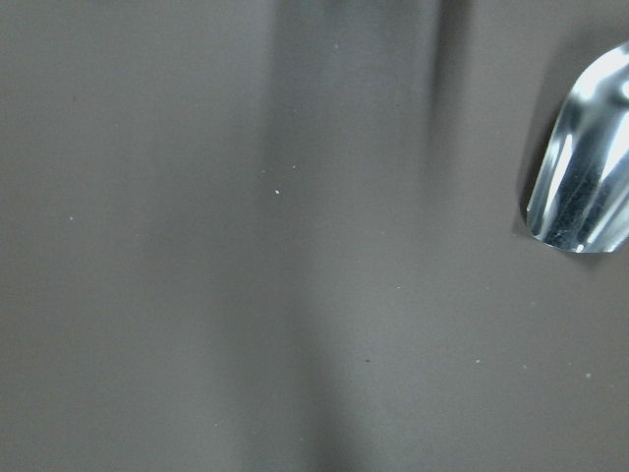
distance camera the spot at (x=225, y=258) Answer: Roughly 35.6 centimetres
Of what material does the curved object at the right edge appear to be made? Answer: It appears to be made of polished metal.
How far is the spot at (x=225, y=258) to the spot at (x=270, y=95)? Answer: Roughly 13.0 centimetres
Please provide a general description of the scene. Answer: The photo shows a mostly bare, dull grey surface scattered with tiny specks. A shiny, curved silver object extends into view at the right edge. Soft, darker bands run across parts of the surface, and the image is somewhat blurry.
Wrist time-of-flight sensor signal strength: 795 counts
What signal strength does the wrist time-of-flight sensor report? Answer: The wrist time-of-flight sensor reports a signal strength of 795 counts.
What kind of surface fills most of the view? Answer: A plain, speckled grey surface
